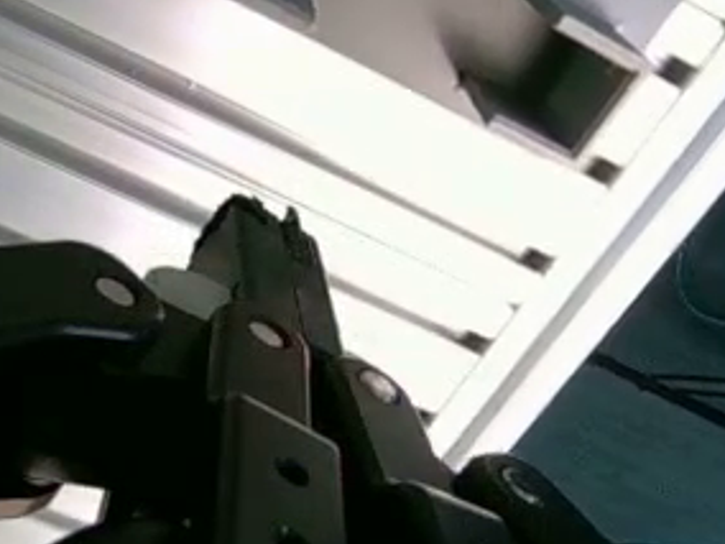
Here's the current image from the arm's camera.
Query: If I'm looking through this camera, how far away is the spot at [154, 369]? [cm] Number only.
Result: 11
Query: Is the distance from the camera to the spot at [716, 310] smaller than the distance from the camera to the spot at [522, 254]?
Result: No.
Query: Please identify which of the spot at [629, 420] and the spot at [243, 65] is nearest the camera.
Result: spot at [243, 65]
Query: What's the spatial distance between the spot at [716, 310] and the spot at [629, 420]? [cm] Number only.
Result: 20
Query: I want to know how far the spot at [299, 208] is from the camera. [cm] Number only.
Result: 37
Query: Work out how far the spot at [243, 65] is from the spot at [368, 108]. [cm] Number only.
Result: 5
